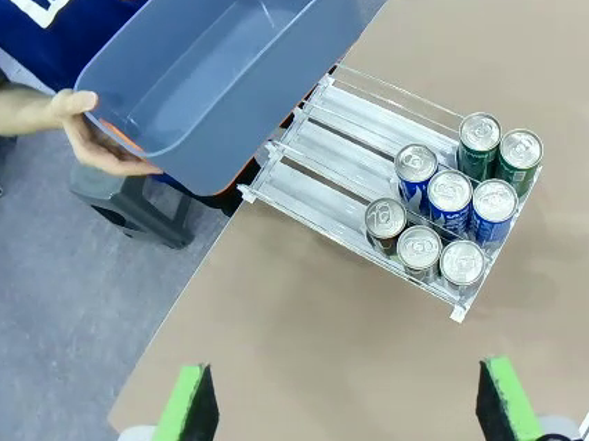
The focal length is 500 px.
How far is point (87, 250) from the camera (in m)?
1.833
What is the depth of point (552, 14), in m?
0.764
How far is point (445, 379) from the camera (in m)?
0.632
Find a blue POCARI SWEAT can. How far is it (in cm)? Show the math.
Pixel: (494, 201)
Endpoints: (471, 211), (513, 215)
Span in the image = sqrt((513 - 471)^2 + (215 - 211)^2) = 42 px
True span: about 4.8 cm
Distance from the camera = focal length * true span / span in the image = 500 * 4.8 / 42 = 57.1 cm
